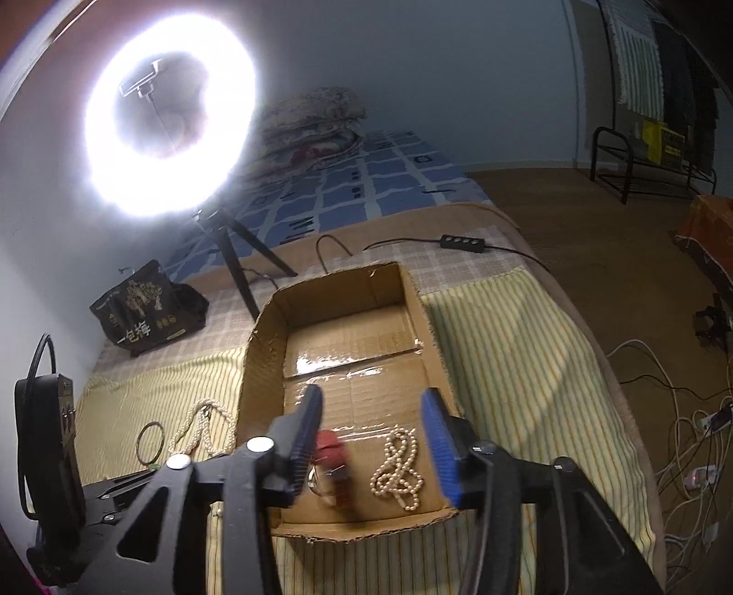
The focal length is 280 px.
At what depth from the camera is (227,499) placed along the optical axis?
0.056m

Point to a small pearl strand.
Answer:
(398, 462)

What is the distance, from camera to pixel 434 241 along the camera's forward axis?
1.414ft

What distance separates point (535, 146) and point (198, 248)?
1.875m

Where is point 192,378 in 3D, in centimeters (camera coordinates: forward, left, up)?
(34.8, 25.7, -8.8)

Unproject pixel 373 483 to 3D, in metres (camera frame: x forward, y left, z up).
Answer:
(0.206, -0.004, -0.138)

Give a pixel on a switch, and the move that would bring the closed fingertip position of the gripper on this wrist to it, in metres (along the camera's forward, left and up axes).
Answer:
(462, 242), offset (0.268, -0.140, 0.149)

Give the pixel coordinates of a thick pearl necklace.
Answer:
(197,425)

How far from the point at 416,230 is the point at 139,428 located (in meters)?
0.568

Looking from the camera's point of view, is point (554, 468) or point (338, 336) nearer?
point (554, 468)

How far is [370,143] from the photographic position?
113.0 cm

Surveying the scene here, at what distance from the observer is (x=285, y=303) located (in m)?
0.334

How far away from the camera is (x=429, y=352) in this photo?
25.1 cm

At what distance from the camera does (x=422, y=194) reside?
1.988 ft

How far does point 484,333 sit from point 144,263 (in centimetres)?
97.4

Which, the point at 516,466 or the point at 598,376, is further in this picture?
the point at 598,376

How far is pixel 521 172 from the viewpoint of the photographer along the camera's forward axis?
135.4 centimetres

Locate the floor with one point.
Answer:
(687, 435)

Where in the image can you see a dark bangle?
(150, 441)

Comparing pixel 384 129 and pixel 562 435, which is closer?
pixel 562 435

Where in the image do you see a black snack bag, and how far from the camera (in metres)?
[151, 311], 0.387 metres

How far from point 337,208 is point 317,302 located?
0.407 m

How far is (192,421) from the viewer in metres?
0.301
